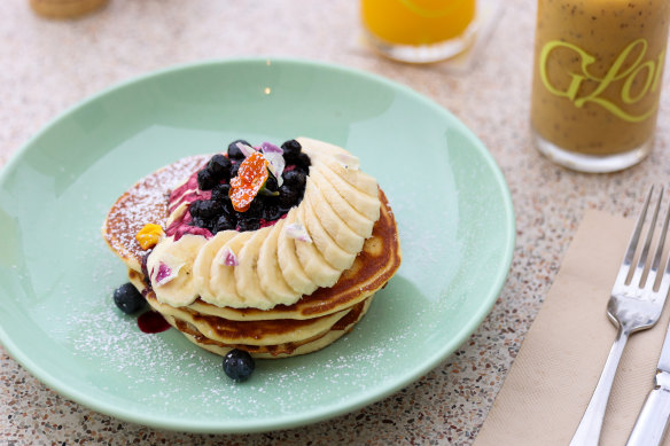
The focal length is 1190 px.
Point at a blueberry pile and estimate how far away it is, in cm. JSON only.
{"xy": [263, 201], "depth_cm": 56.9}
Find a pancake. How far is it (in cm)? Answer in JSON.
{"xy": [265, 260], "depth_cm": 54.5}
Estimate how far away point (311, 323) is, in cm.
55.5
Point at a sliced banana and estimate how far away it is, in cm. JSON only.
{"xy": [274, 270], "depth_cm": 54.7}
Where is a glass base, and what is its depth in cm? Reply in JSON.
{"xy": [592, 159], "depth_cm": 68.1}
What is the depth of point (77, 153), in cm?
66.9
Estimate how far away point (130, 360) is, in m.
0.558
